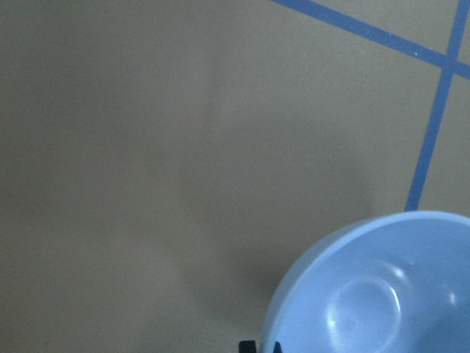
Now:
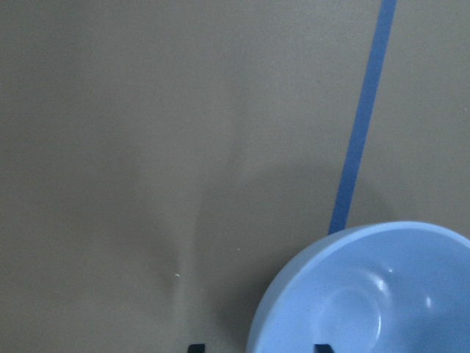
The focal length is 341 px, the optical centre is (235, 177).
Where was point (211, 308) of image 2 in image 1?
out of view
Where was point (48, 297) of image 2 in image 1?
out of view
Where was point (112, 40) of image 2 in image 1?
[223, 154]
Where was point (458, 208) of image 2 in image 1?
out of view
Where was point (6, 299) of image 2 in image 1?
out of view
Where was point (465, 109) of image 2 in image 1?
out of view
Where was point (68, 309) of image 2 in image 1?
out of view
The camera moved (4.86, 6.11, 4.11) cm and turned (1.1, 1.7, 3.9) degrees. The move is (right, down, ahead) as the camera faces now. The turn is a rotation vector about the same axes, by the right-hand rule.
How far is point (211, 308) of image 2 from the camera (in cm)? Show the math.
In image 1: out of view, so can't triangulate
Depth by eye ≈ 18.8 cm
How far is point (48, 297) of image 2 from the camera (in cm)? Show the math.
In image 1: out of view, so can't triangulate
Depth by eye ≈ 17.1 cm
